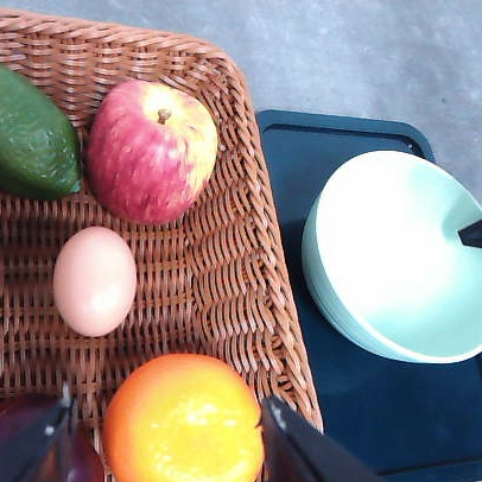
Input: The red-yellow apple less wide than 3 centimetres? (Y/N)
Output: N.
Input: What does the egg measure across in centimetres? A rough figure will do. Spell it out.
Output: Four centimetres.
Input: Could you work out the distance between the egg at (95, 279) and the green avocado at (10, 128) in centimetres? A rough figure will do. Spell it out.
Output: Nine centimetres.
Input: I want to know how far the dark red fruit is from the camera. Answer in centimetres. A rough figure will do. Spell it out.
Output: Twenty-three centimetres.
